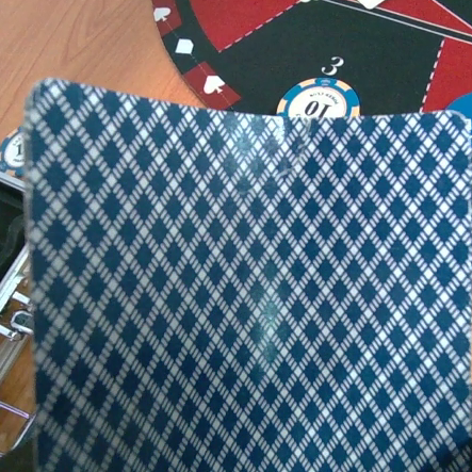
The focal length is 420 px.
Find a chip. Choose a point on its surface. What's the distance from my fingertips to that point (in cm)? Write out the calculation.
Where the fingertips would meet: pixel (285, 370), depth ≈ 9.5 cm
Chip: pixel (318, 98), depth ≈ 20.2 cm
Ahead = object depth − fingertip depth = 20.2 − 9.5 = 10.7 cm
Right of the fingertips ≈ 1.7 cm
Down from the fingertips ≈ -9.2 cm
Straight-line distance = √(ahead² + right² + down²) = √(10.7² + 1.7² + (-9.2)²) = 14.2 cm
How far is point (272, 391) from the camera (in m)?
0.061
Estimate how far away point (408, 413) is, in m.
0.061
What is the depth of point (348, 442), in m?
0.061
